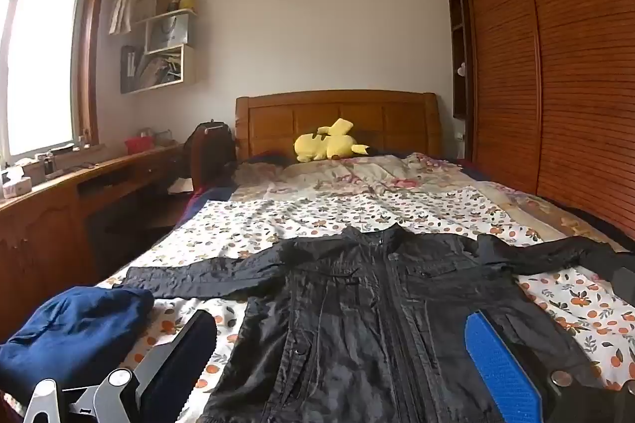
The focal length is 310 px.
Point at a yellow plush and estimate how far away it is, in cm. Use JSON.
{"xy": [333, 142], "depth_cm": 193.5}
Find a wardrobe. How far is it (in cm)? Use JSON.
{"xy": [587, 92], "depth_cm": 79.0}
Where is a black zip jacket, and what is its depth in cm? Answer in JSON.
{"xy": [349, 375], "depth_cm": 37.9}
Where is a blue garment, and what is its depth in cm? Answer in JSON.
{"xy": [92, 349], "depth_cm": 33.0}
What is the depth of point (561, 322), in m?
0.433
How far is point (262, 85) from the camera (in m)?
2.044
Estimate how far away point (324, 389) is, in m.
0.357
